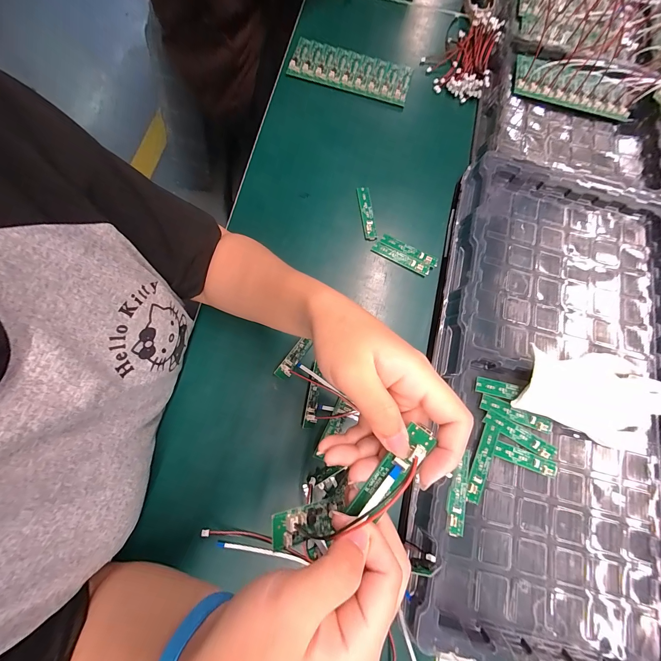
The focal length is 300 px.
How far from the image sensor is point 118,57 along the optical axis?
151.2 centimetres

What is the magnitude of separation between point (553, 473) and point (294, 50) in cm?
70.8

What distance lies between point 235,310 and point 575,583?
448mm

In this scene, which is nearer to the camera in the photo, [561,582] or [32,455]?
[32,455]

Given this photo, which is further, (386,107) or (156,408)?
(386,107)

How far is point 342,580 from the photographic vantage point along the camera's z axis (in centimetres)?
13.6

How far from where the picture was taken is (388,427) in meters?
0.160

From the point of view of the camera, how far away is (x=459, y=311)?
348 millimetres

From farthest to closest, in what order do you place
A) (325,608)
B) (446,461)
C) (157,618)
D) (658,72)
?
(658,72) → (157,618) → (446,461) → (325,608)

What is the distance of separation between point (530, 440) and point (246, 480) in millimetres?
326

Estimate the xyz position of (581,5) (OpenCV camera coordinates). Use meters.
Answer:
(0.415, -0.538, 0.497)

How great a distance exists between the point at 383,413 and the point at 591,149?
2.008ft

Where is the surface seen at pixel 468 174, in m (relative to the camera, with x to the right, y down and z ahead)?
(0.196, -0.222, 0.425)

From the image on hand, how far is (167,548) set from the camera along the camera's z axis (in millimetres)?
301

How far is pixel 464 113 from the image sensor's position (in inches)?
19.54

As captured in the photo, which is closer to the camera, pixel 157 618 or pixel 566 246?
pixel 157 618

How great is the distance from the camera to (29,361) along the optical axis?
197mm

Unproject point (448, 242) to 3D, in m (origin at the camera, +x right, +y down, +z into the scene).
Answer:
(0.164, -0.122, 0.416)

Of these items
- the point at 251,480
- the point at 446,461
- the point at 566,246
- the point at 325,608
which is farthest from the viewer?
the point at 566,246

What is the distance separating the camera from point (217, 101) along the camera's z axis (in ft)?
2.306

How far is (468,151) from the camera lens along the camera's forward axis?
475 mm

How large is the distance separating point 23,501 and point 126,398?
90 millimetres

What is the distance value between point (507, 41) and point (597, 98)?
0.175m
